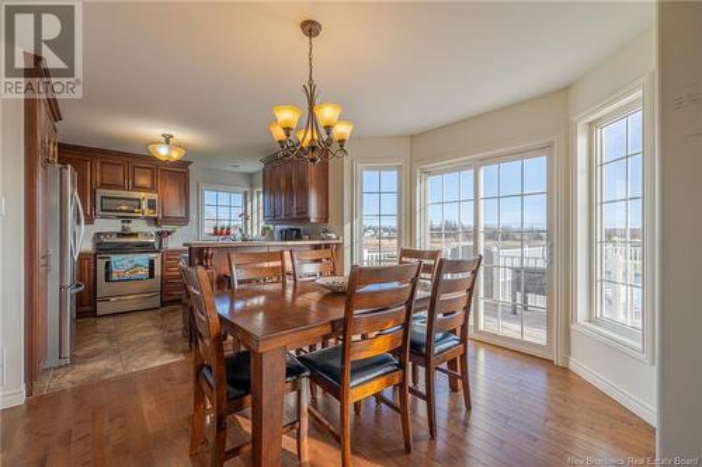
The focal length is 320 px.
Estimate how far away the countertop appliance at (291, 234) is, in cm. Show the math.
Edges: (280, 234), (302, 233)
Physical span ≈ 34.2 cm
Span in pixels = √((302 - 280)² + (234 - 233)²) = 22 px
Distance = focal length × physical span / span in pixels = 320 × 34.2 / 22 = 497.5 cm
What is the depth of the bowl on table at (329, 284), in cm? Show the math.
Edges: (314, 281), (347, 281)
Physical span ≈ 22.3 cm
Span in pixels = 347 - 314 = 33 px
Distance = focal length × physical span / span in pixels = 320 × 22.3 / 33 = 216.2 cm
